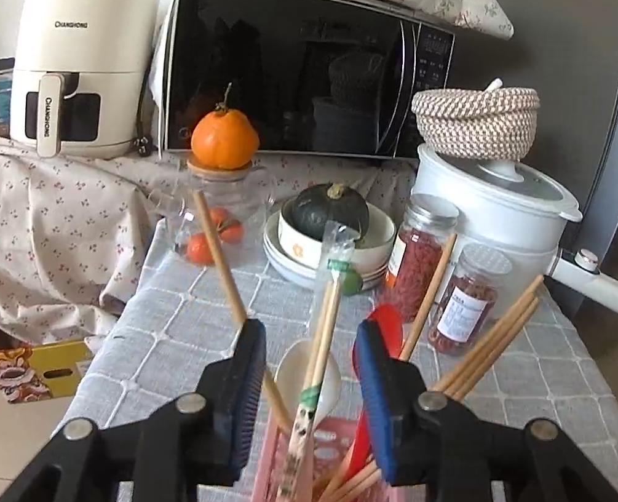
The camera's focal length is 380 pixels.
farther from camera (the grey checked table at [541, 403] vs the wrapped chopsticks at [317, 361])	grey checked table
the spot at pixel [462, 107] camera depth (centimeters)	39
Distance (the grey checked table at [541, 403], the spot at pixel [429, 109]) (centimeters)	37
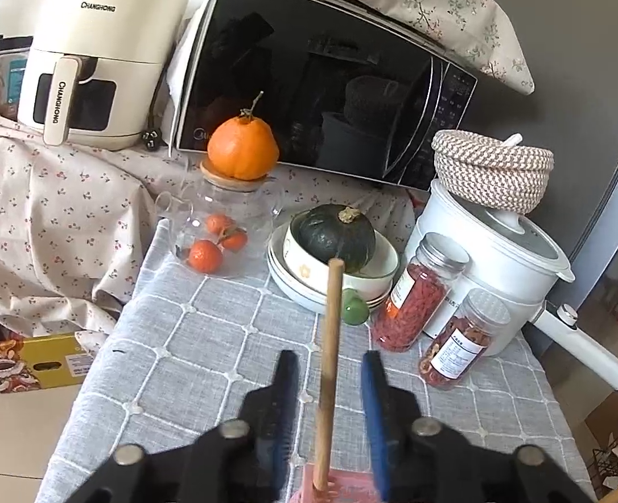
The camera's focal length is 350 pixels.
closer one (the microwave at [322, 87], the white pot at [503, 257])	white pot
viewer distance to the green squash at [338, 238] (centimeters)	41
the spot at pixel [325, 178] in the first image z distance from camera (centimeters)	63
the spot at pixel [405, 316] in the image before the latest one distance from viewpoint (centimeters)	44
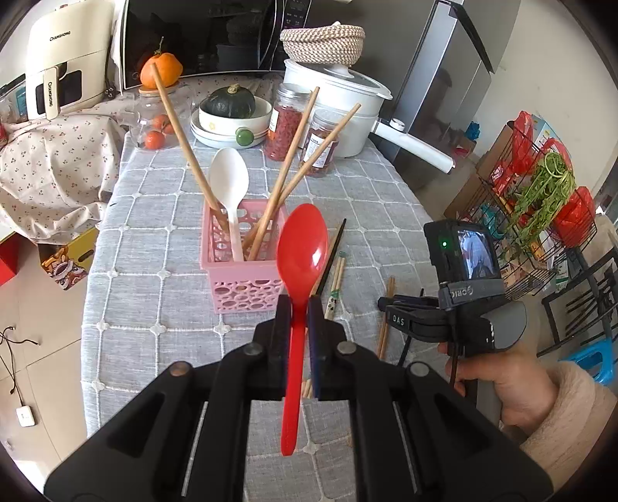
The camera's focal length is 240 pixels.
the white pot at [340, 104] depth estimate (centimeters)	38
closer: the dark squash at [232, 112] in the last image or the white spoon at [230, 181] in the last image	white spoon
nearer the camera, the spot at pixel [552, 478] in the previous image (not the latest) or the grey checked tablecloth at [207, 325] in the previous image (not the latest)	spot at pixel [552, 478] in the previous image (not the latest)
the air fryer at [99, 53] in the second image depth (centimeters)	35
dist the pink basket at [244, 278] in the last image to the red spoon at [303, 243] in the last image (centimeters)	8
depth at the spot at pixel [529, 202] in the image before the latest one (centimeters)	38
